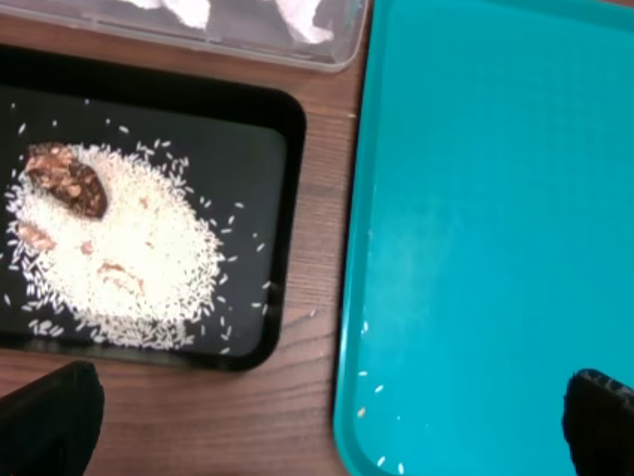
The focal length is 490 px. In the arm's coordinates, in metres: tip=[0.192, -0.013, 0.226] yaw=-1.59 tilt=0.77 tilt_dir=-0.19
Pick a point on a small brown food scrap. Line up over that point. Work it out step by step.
Small brown food scrap: at (57, 172)
Going straight down, the gripper lands at: (273, 371)
Gap right in the image: about -0.142 m
Gap up in the image: about 0.118 m
Image right, in the arm's axes = (cos(yaw), sin(yaw)) = (cos(-1.59), sin(-1.59)) = (-0.019, -1.000)
Image up, in the arm's axes = (-sin(yaw), cos(yaw)) = (1.000, -0.019)
Move = gap right * image right + gap up * image up = -0.142 * (-0.019, -1.000) + 0.118 * (1.000, -0.019) = (0.121, 0.140) m
Target = tip + move = (0.192, -0.013) + (0.121, 0.140) = (0.313, 0.127) m
Length of the move = sqrt(0.121^2 + 0.140^2) = 0.185 m
Lined up before the move (within 0.02 m)? 0.185 >= 0.02, so no
